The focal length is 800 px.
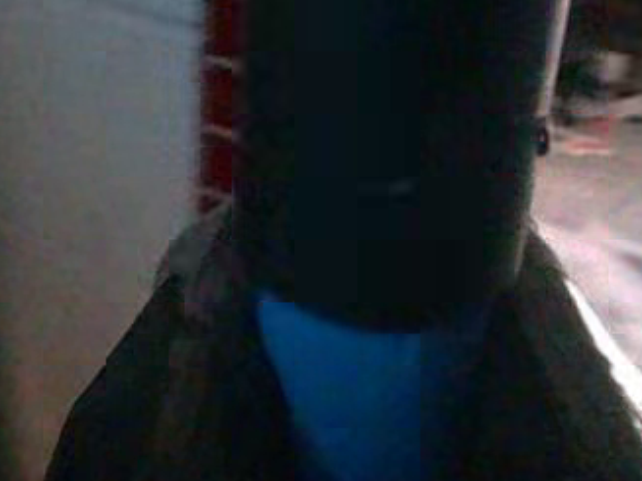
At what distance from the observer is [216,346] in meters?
0.064

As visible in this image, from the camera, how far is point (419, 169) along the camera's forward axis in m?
0.058

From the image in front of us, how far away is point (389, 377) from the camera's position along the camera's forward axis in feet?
0.214

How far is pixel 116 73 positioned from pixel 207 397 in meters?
0.565

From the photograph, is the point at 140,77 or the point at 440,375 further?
the point at 140,77

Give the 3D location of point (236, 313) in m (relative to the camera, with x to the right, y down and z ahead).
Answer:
(-0.007, 0.006, 0.067)

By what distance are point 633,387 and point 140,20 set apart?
1.757 feet

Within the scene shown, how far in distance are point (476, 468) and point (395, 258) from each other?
22mm

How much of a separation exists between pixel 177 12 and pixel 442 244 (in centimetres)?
50.5

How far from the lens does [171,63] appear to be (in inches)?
21.60

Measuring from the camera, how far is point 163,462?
5.8cm

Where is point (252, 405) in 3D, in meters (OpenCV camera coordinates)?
(-0.006, 0.013, 0.064)

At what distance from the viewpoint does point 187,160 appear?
1.881 feet

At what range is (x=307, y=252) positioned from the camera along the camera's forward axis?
62 millimetres

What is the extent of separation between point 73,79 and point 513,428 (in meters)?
0.613

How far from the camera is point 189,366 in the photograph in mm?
62

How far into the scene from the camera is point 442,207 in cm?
6.0

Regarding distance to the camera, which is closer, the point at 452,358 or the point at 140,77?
the point at 452,358

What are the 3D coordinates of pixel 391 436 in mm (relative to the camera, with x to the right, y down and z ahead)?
(6, 16, 68)

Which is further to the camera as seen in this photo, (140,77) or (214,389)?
(140,77)
